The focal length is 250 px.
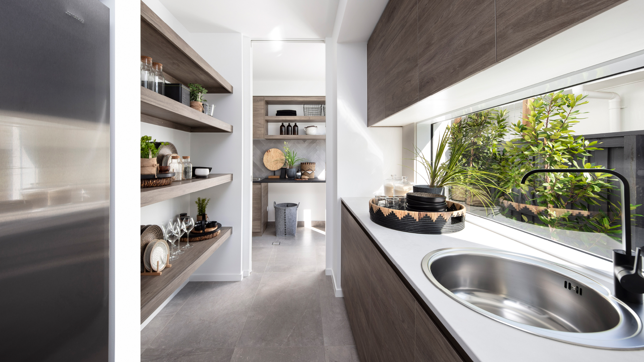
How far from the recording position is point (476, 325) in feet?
1.71

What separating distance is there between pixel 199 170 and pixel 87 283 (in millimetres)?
1380

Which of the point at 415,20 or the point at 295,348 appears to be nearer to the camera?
the point at 415,20

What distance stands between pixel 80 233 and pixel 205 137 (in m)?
1.91

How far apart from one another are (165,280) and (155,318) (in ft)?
2.22

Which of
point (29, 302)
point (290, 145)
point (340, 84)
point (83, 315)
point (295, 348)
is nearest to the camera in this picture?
point (29, 302)

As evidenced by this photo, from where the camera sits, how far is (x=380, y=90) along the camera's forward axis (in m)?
1.81

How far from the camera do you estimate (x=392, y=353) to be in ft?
2.89

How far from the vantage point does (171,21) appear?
2.17 m

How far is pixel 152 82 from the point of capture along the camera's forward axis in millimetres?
1469

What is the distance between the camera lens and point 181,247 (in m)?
2.06

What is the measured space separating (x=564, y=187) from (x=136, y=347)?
1.82 m

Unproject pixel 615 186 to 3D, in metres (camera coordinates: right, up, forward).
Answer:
(0.98, -0.02, 0.85)

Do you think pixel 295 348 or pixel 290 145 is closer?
pixel 295 348

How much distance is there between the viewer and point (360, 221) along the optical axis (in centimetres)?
147

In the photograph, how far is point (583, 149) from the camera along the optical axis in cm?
95

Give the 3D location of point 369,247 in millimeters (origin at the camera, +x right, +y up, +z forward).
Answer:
(230, -327, 1244)

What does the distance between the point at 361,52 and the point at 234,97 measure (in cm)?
128

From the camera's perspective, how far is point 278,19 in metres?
2.27

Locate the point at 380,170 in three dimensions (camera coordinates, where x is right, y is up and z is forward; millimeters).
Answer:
(526, 91, 2307)

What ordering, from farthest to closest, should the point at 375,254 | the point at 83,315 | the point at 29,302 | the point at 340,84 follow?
the point at 340,84 → the point at 375,254 → the point at 83,315 → the point at 29,302

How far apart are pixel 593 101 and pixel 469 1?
0.58 metres

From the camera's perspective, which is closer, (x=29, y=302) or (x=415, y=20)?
(x=29, y=302)
